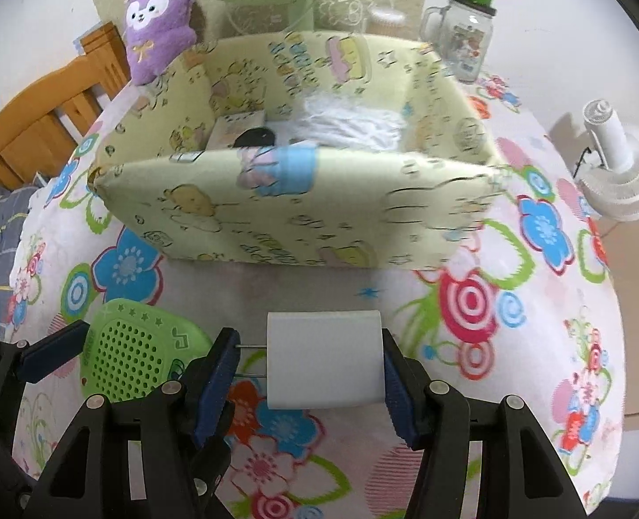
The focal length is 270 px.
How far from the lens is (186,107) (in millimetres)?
166

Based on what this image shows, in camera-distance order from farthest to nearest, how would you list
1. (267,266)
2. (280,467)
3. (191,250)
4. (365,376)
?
(267,266) → (191,250) → (280,467) → (365,376)

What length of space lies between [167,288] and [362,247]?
13.7 cm

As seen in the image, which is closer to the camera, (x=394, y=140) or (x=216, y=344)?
(x=216, y=344)

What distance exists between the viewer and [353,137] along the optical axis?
6.80 inches

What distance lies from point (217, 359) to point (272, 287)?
86mm

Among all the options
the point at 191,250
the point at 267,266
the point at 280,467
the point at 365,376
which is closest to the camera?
the point at 365,376

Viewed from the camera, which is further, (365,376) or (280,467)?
(280,467)

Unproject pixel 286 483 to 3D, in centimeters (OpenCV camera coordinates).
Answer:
(-1.7, 13.3, 12.0)

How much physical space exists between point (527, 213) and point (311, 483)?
278mm

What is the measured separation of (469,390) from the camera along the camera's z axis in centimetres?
14.2

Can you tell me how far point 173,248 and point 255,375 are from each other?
9.4 centimetres

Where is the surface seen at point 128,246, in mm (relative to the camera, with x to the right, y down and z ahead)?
(-160, -12, 188)

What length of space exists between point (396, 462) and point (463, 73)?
17.97 inches

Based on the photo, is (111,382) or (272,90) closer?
(111,382)

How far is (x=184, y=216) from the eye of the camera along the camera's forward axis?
0.118 metres

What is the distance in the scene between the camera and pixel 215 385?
8.0cm

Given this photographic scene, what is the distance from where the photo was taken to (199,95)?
178 millimetres

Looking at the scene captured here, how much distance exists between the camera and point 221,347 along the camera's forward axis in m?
0.096

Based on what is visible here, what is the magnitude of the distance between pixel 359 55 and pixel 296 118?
0.249ft

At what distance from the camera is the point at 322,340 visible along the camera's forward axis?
0.326ft

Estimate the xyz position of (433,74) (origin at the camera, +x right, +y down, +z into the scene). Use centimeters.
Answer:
(7.9, -12.5, 14.1)

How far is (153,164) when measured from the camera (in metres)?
0.088
